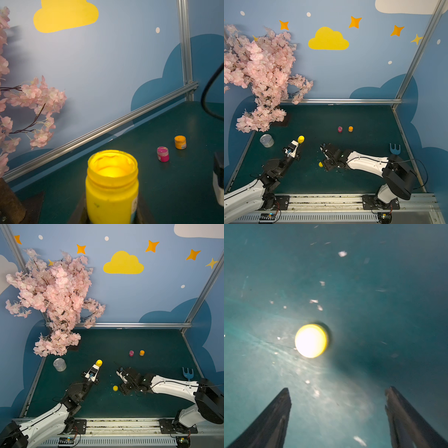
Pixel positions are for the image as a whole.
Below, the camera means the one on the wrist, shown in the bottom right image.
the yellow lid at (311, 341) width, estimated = 35 mm
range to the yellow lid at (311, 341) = 141 mm
